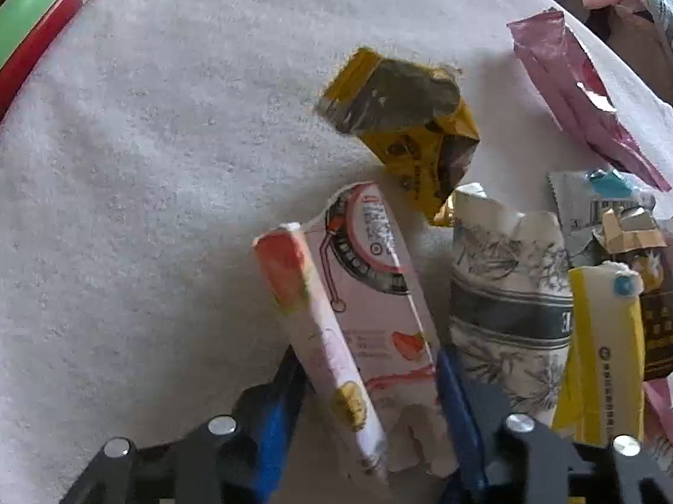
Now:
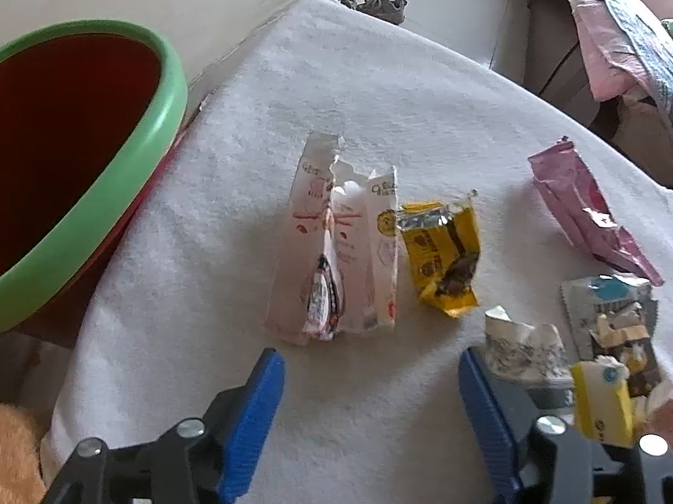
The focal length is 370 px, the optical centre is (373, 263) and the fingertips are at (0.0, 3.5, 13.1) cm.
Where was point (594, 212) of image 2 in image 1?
[590, 92]
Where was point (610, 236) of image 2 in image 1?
[610, 122]
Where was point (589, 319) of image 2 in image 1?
[583, 221]
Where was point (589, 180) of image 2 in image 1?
[583, 58]
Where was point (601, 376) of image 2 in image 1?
[610, 286]
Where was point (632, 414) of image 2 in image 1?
[645, 343]
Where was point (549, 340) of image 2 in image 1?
[546, 234]
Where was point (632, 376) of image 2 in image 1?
[646, 295]
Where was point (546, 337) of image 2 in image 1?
[542, 229]
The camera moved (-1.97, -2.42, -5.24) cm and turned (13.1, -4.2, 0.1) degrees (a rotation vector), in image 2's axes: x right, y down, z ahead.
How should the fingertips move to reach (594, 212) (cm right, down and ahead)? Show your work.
In image 1: (590, 92)
Lens distortion: too large to triangulate
Estimated depth ≈ 23.8 cm
Right of the camera ≈ 16.5 cm
Down from the camera ≈ -3.8 cm
Offset = (right, down, depth) - fingertips = (16.5, -3.8, 23.8) - (0.0, 3.5, 13.1) = (16.5, -7.3, 10.7) cm
Would closing now pinch that exact spot? no
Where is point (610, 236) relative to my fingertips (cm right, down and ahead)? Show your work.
In image 1: (610, 122)
Lens distortion: too large to triangulate
Estimated depth ≈ 23.4 cm
Right of the camera ≈ 17.7 cm
Down from the camera ≈ -2.0 cm
Offset = (right, down, depth) - fingertips = (17.7, -2.0, 23.4) - (0.0, 3.5, 13.1) = (17.7, -5.5, 10.3) cm
Would closing now pinch that exact spot? no
